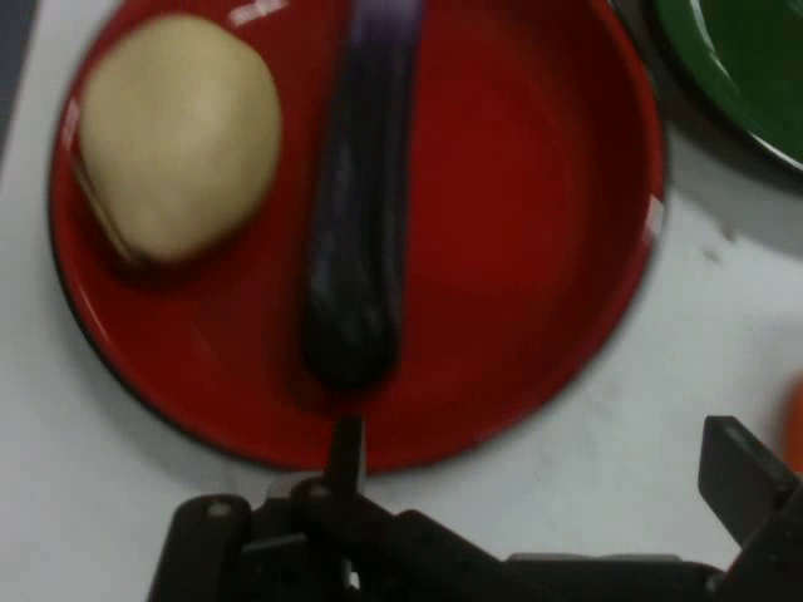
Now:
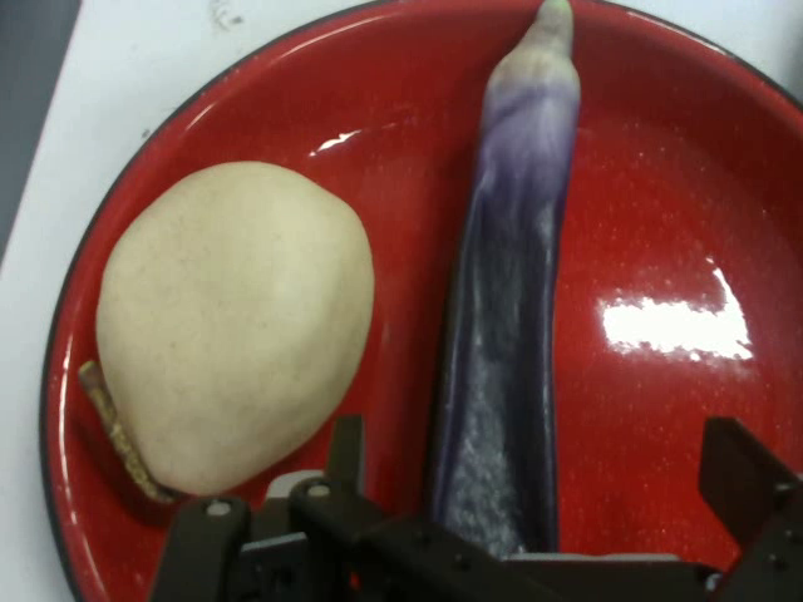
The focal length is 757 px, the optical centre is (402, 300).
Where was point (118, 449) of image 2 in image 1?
[101, 222]
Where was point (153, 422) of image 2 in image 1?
[122, 201]
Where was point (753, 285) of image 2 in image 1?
[563, 117]
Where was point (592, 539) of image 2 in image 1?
[437, 294]
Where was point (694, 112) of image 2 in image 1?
out of view
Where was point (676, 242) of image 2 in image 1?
[511, 87]
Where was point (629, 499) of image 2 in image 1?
[464, 268]
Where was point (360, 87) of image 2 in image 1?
out of view
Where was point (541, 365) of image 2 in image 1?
[391, 166]
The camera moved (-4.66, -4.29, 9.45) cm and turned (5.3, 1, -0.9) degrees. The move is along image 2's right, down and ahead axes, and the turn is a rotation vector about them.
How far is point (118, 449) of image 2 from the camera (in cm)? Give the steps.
Same point in image 1: (101, 222)
Lens distortion: small
Without the rotation = (101, 222) rotated by (-5.3, -1, 0.9) degrees = (88, 287)
Shift in y = 287 - 449 = -162 px
Pixels from centre = 287 - 300 = -13 px
Depth = (focal length * move down - pixels from centre * move ahead) / shift = (757 * (-4.29) - (-13) * 9.45) / (-162) = (-3247.53 - (-122.85)) / (-162) = -3124.68 / (-162) = 19.3 cm
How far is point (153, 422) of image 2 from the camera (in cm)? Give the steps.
Same point in image 1: (122, 201)
Lens distortion: small
Without the rotation = (122, 201) rotated by (-5.3, -1, 0.9) degrees = (110, 267)
Shift in y = 267 - 422 = -155 px
Pixels from centre = 267 - 300 = -33 px
Depth = (focal length * move down - pixels from centre * move ahead) / shift = (757 * (-4.29) - (-33) * 9.45) / (-155) = (-3247.53 - (-311.85)) / (-155) = -2935.68 / (-155) = 18.9 cm
